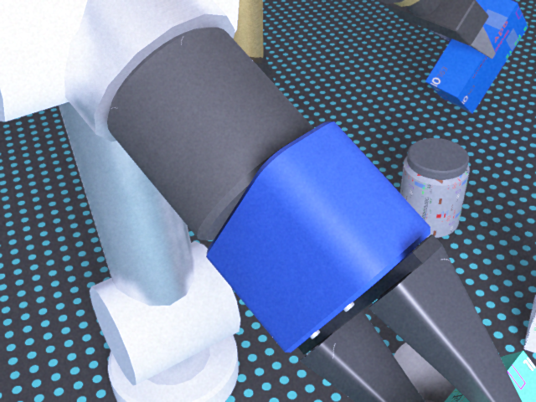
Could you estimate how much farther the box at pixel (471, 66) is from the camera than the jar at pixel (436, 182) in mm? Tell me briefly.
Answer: Roughly 178 millimeters.
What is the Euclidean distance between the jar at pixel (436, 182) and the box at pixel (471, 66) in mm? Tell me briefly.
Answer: The distance is about 278 millimeters.
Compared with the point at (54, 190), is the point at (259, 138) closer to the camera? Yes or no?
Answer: yes
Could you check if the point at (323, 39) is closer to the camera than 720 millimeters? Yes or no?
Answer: no
